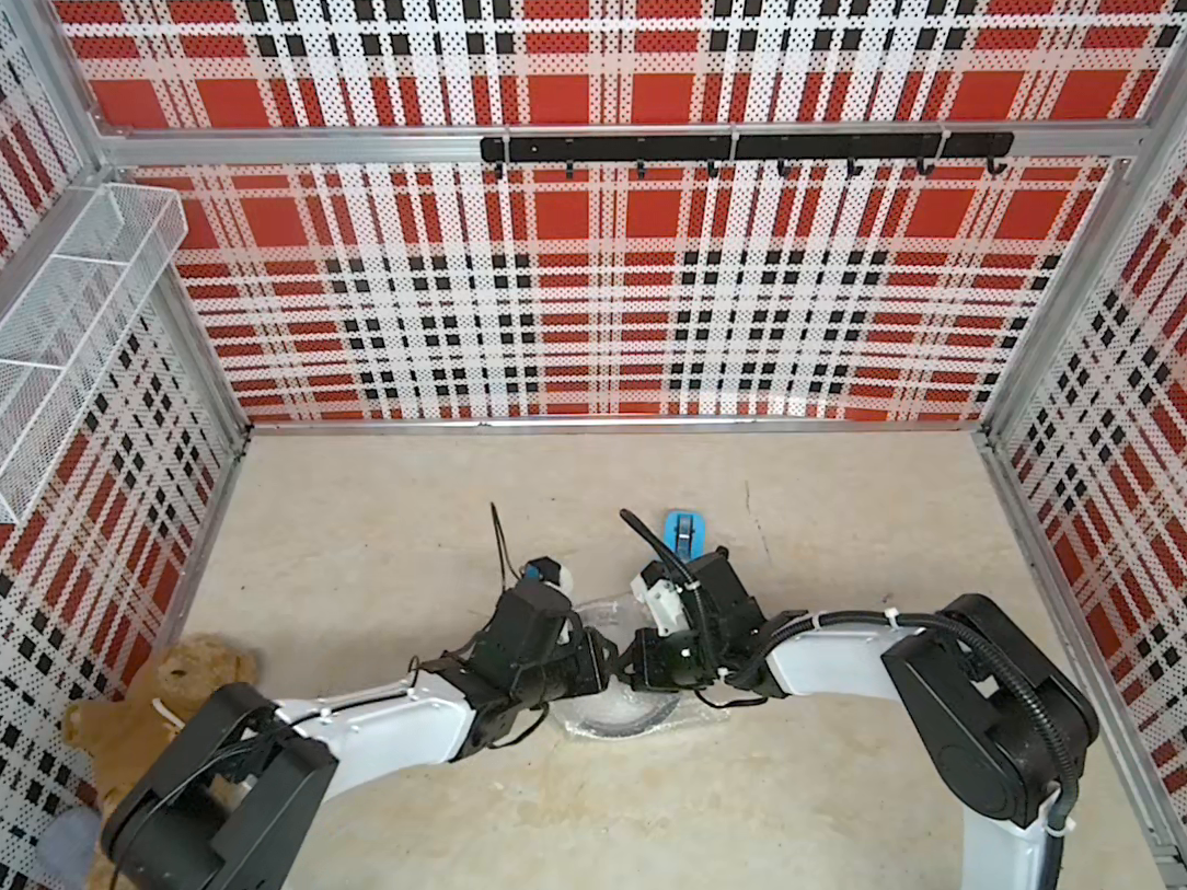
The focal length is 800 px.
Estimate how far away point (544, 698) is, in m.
0.78
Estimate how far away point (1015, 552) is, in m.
1.09
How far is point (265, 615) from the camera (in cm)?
103.3
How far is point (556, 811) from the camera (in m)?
0.87
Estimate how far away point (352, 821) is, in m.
0.86
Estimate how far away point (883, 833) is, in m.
0.85
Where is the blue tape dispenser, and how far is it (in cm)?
(684, 533), 104.9 cm
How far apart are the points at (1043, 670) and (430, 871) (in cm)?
61.7
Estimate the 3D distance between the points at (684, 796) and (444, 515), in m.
0.51
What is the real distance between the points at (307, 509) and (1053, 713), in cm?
95.4
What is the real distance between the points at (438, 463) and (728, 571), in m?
0.54
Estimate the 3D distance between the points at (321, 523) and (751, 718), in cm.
63.5
